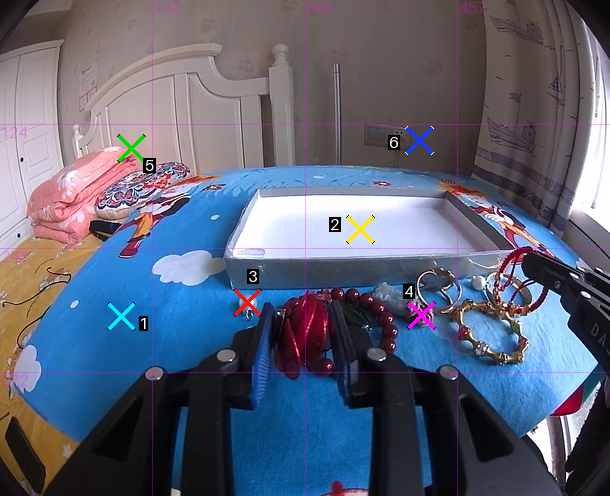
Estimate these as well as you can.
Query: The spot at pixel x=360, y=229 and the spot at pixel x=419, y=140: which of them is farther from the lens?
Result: The spot at pixel x=419, y=140
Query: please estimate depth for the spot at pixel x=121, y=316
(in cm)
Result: 16.6 cm
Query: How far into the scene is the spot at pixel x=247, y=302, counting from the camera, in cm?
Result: 17.5 cm
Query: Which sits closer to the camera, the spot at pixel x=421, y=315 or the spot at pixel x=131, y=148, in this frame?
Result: The spot at pixel x=421, y=315
